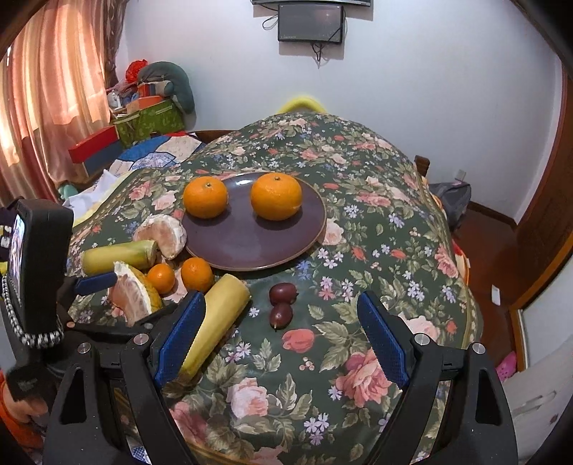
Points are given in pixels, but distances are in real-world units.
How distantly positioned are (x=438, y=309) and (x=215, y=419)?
0.259m

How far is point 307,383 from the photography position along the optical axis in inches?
6.05

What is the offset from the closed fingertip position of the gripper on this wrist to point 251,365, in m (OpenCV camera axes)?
(-0.025, 0.069, 0.031)

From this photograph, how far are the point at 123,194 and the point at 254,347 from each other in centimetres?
41.5

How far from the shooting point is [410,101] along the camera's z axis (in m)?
1.035

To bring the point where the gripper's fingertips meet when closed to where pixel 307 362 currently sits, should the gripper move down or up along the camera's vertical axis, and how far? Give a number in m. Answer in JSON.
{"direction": "down", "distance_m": 0.070}

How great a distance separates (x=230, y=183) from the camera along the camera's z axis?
342 millimetres

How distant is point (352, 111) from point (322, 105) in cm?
20.2

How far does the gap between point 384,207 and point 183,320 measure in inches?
12.50

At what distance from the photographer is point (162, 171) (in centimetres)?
39.4

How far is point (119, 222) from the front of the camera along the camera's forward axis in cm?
28.2

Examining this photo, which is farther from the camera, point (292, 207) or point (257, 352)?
point (292, 207)

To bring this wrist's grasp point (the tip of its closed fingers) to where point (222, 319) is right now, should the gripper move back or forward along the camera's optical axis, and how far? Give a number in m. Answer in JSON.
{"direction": "forward", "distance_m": 0.041}

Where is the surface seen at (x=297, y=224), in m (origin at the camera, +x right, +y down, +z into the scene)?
(0.022, -0.017, 0.284)

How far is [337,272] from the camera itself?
0.763 ft

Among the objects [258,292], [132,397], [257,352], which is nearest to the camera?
[132,397]

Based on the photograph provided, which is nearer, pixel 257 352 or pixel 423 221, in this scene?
pixel 257 352

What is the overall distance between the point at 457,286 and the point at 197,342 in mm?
323

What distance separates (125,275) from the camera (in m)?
0.183

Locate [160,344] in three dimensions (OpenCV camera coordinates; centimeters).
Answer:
(-4.4, 4.0, 6.6)

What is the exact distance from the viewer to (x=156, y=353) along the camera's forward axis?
0.204 feet

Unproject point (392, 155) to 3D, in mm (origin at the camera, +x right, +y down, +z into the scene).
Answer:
(309, -226, 523)

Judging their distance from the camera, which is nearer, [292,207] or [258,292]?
[258,292]

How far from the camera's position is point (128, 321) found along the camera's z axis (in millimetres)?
170

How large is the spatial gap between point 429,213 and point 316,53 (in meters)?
1.282

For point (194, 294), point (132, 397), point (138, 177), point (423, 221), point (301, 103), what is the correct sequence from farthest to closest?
point (301, 103) > point (138, 177) > point (423, 221) > point (194, 294) > point (132, 397)

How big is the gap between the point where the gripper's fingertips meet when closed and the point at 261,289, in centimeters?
9.3
